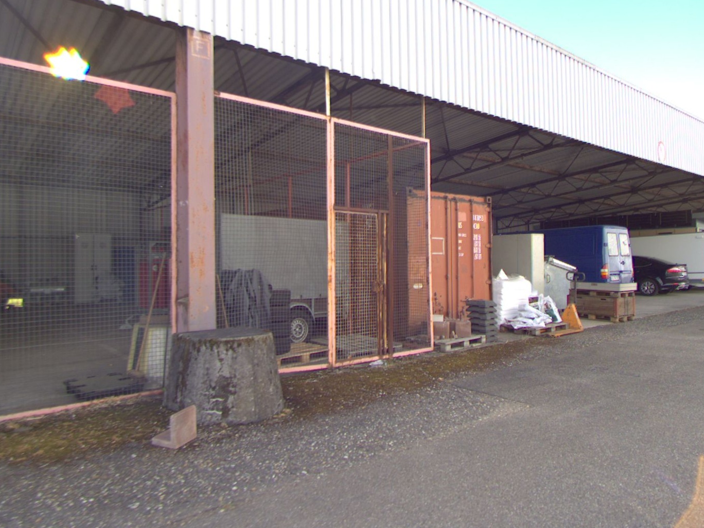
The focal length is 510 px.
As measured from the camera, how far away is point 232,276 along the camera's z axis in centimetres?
638

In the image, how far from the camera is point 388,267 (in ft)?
29.8

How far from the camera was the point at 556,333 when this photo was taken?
9.39 meters

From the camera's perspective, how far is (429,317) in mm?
9011

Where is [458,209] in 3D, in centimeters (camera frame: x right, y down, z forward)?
(199, -99, 958)

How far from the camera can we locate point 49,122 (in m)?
12.0

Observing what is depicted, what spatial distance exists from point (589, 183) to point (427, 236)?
21.1m

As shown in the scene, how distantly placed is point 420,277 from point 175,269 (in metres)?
4.44

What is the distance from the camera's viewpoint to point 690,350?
8.00 metres

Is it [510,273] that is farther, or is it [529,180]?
[529,180]

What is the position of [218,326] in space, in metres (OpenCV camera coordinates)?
(-1.60, 0.72, 6.13)

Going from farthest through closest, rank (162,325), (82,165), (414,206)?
1. (82,165)
2. (414,206)
3. (162,325)

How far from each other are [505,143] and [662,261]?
743 cm

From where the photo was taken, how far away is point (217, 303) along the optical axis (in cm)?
561

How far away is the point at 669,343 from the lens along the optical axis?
8.61 m

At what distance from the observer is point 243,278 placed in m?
6.27

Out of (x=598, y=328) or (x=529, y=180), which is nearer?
(x=598, y=328)

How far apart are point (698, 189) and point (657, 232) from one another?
12.3 meters

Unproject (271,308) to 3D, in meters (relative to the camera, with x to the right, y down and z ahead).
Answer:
(-1.03, 0.55, 6.53)

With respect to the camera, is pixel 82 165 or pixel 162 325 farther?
pixel 82 165

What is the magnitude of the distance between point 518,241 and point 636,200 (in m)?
25.3

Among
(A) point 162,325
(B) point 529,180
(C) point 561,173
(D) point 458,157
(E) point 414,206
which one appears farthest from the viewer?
(B) point 529,180

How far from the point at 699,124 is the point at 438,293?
39.3 feet
